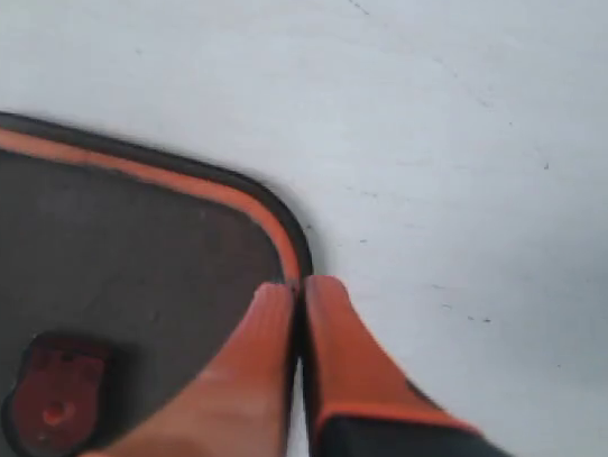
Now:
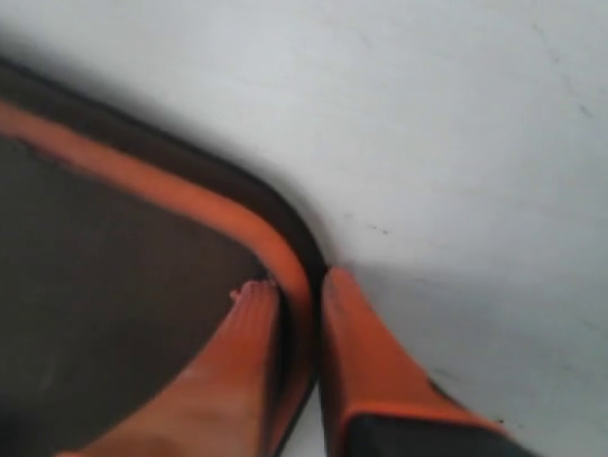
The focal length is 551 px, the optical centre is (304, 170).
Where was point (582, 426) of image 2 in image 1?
[552, 321]
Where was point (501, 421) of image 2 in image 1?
[488, 320]
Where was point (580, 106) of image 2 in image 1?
[480, 101]
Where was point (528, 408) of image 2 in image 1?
[505, 308]
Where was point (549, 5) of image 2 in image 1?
[443, 47]
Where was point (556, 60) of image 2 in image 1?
[457, 77]
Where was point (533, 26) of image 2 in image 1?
[437, 61]
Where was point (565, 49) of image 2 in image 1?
[461, 70]
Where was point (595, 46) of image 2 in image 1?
[479, 65]
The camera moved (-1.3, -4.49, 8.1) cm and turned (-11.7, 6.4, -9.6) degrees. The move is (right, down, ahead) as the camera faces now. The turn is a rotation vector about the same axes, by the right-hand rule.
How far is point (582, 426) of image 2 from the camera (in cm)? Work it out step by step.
Same point in image 1: (552, 321)
Lens distortion: small
Corrected for the turn = (552, 321) rotated by (11.7, -6.4, 9.6) degrees = (456, 233)
Shift in y = 233 − 426 = -193 px
Pixels from centre = 233 − 170 = 63 px
Depth = (focal length × move down − pixels from centre × move ahead) / shift = (551 × (-4.49) − 63 × 8.1) / (-193) = (-2473.99 − 510.3) / (-193) = -2984.29 / (-193) = 15.5 cm
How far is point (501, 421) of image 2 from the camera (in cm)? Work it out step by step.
Same point in image 1: (488, 320)
Lens distortion: small
Corrected for the turn = (488, 320) rotated by (11.7, -6.4, 9.6) degrees = (400, 223)
Shift in y = 223 − 421 = -198 px
Pixels from centre = 223 − 170 = 53 px
Depth = (focal length × move down − pixels from centre × move ahead) / shift = (551 × (-4.49) − 53 × 8.1) / (-198) = (-2473.99 − 429.3) / (-198) = -2903.29 / (-198) = 14.7 cm
